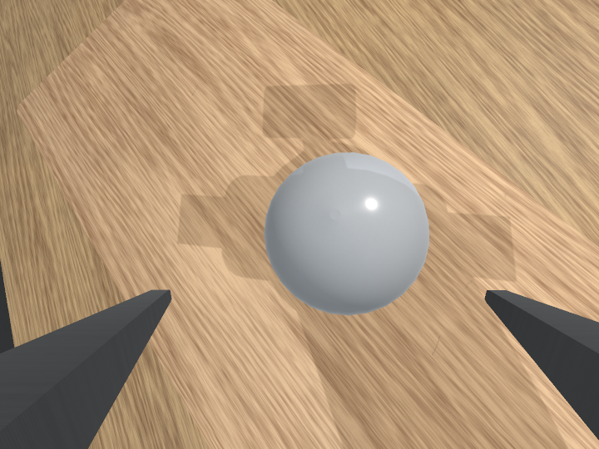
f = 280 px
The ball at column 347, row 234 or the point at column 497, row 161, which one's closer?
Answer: The ball at column 347, row 234.
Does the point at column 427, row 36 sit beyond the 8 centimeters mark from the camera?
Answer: Yep.
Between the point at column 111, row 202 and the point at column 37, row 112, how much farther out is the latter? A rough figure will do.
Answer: 4 centimeters.
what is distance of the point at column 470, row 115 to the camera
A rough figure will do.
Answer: 15 centimeters.
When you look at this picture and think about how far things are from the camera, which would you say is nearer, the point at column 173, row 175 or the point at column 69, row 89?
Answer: The point at column 173, row 175.
